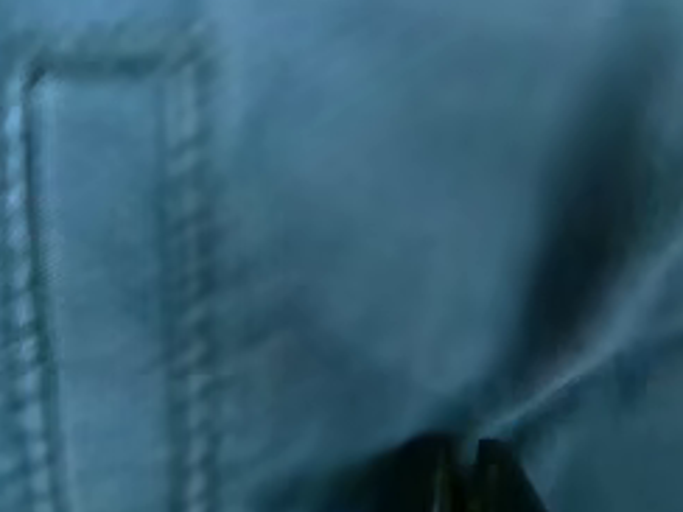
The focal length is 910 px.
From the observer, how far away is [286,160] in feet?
0.474

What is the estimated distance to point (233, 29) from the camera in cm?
14.2

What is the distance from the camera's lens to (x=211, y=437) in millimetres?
146

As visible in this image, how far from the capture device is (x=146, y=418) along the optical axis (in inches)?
5.68

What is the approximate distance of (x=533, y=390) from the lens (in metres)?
0.150

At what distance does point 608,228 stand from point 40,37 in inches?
3.64

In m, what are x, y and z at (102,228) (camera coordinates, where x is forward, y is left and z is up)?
(0.141, 0.035, 0.005)

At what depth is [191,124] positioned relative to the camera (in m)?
0.142

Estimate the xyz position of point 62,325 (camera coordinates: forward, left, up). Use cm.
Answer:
(14.1, 4.0, -1.0)

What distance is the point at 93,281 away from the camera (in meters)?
0.141

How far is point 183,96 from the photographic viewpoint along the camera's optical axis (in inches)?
5.55

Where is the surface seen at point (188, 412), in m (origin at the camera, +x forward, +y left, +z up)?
(0.145, 0.022, -0.023)

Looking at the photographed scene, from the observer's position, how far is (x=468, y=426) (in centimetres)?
15.1

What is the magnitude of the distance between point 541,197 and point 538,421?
1.45 inches

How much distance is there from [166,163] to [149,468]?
0.150ft
